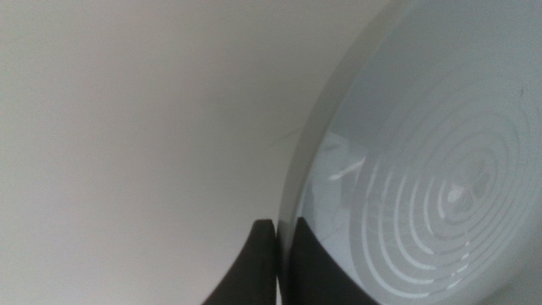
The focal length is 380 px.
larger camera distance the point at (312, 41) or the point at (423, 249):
The point at (312, 41).
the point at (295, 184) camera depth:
13.8 cm.
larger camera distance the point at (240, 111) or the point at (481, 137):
The point at (240, 111).
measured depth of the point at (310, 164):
13.4 cm.
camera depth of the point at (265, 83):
19.1 cm.
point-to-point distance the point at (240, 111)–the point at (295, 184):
6.7 cm.
